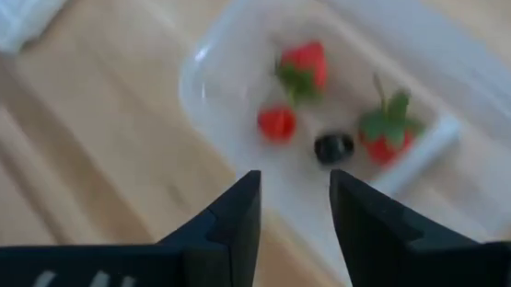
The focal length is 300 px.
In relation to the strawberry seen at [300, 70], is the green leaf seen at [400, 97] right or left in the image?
right
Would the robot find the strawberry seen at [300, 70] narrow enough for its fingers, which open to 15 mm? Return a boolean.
false
